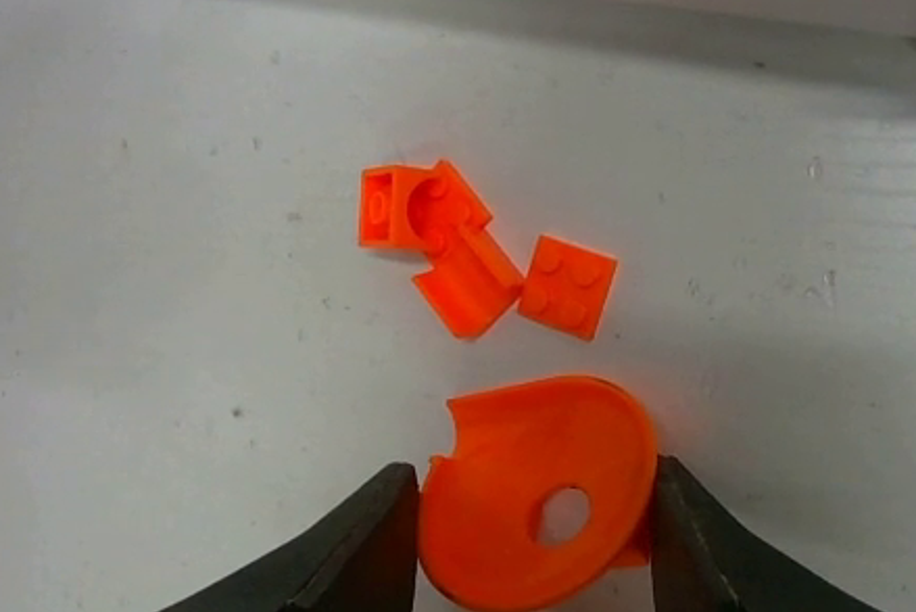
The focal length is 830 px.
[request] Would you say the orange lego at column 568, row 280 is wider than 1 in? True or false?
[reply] false
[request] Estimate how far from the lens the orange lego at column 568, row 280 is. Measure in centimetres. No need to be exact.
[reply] 16
